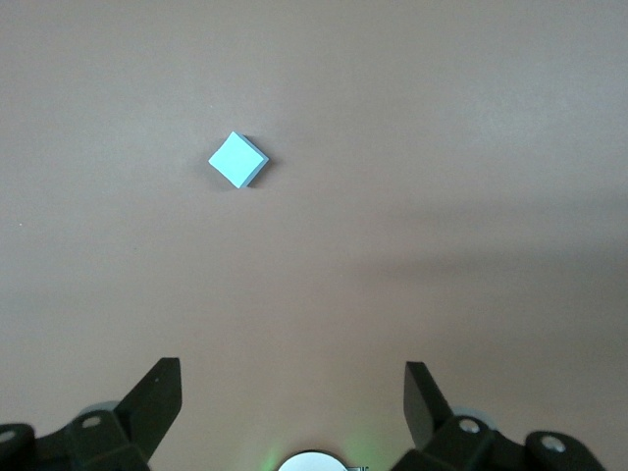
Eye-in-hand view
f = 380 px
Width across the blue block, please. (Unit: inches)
2.6 inches

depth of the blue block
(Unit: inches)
22.2 inches

